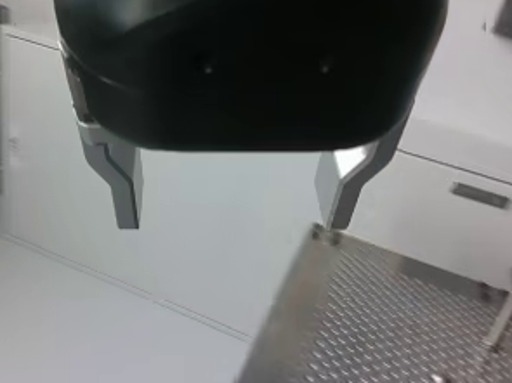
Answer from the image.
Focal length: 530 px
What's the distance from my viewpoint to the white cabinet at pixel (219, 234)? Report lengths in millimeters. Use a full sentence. The white cabinet at pixel (219, 234) lies at roughly 1468 millimetres from the camera.
